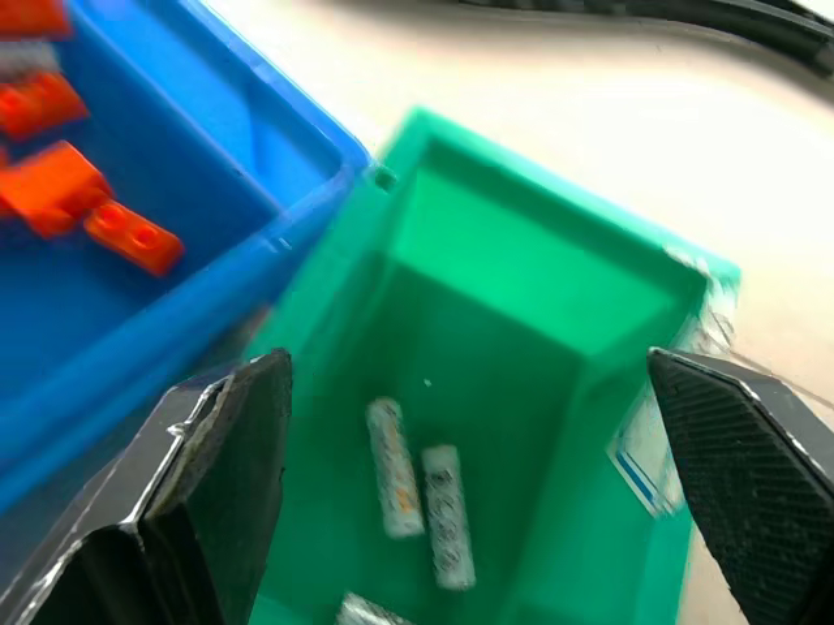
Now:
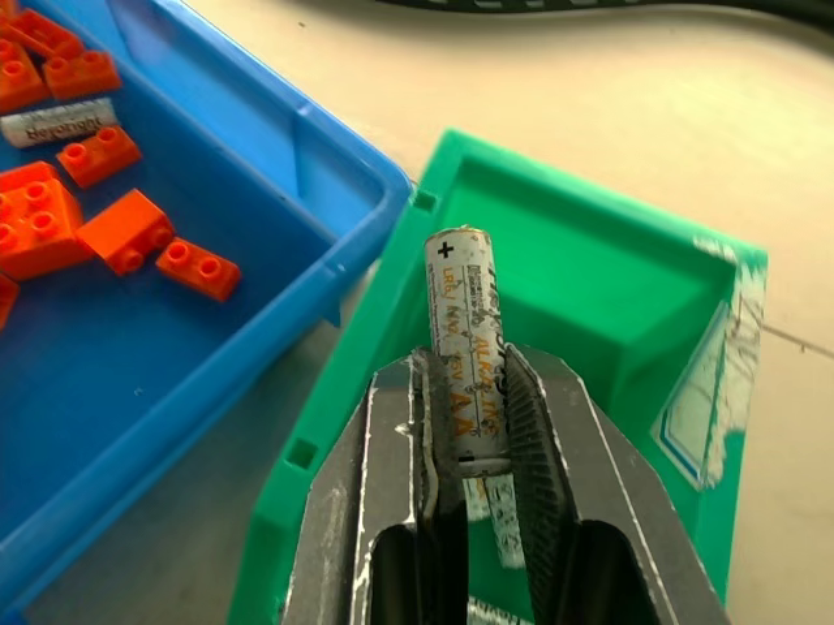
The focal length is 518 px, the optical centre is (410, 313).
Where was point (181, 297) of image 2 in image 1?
[111, 266]
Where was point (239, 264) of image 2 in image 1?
[181, 237]
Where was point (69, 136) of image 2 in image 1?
[6, 80]
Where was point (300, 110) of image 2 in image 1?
[255, 69]
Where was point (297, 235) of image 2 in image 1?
[249, 211]
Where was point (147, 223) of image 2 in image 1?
[79, 181]
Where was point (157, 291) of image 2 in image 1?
[84, 257]
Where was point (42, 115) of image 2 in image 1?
out of view
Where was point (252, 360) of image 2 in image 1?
[171, 336]
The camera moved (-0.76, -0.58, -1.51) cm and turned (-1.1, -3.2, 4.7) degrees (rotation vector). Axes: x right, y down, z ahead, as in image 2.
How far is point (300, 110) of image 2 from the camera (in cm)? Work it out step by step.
Match in image 1: (255, 69)
Lens distortion: small
Corrected for the turn = (255, 69) rotated by (1.1, 3.2, -4.7) degrees = (265, 73)
Parallax in y = 73 − 110 = -37 px
Pixels from centre = 73 − 313 = -240 px
Depth = (focal length × move down − pixels from centre × move ahead) ÷ parallax = (518 × (-0.58) − (-240) × (-1.51)) ÷ (-37) = (-300.44 − 362.4) ÷ (-37) = -662.84 ÷ (-37) = 17.9 cm
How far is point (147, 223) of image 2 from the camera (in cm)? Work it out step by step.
Match in image 1: (79, 181)
Lens distortion: small
Corrected for the turn = (79, 181) rotated by (1.1, 3.2, -4.7) degrees = (107, 201)
Parallax in x = 107 − 147 = -40 px
Pixels from centre = 107 − 410 = -303 px
Depth = (focal length × move right − pixels from centre × move ahead) ÷ parallax = (518 × (-0.76) − (-303) × (-1.51)) ÷ (-40) = (-393.68 − 457.53) ÷ (-40) = -851.21 ÷ (-40) = 21.3 cm
